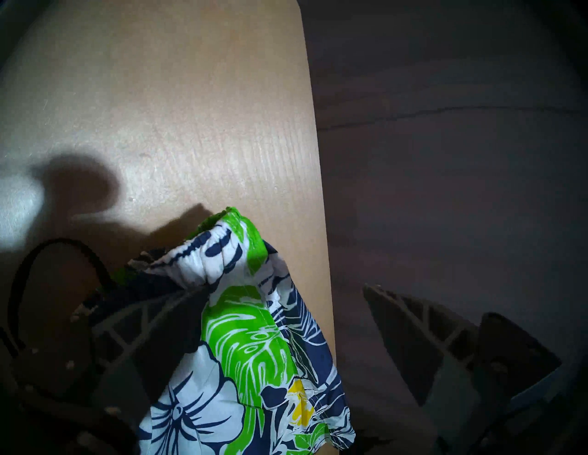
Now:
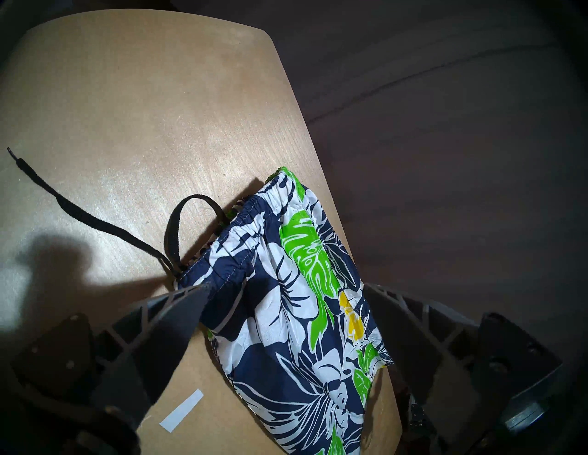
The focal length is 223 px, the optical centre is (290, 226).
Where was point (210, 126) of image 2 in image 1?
[129, 111]
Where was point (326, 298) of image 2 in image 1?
[267, 389]
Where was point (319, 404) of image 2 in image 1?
out of view
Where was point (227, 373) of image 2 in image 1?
out of view
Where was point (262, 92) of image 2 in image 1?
[256, 72]
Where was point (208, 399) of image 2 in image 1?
out of view
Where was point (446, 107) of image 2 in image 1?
[495, 156]
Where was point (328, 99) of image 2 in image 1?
[363, 107]
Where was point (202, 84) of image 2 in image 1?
[141, 43]
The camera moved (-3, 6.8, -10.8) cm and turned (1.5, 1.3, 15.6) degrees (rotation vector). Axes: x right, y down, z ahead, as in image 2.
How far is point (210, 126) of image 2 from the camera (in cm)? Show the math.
Same point in image 1: (129, 111)
Lens distortion: too large to triangulate
Depth by eye ≈ 22.5 cm
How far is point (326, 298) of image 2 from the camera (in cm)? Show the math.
Same point in image 1: (267, 389)
Lens distortion: too large to triangulate
Depth by eye ≈ 30.8 cm
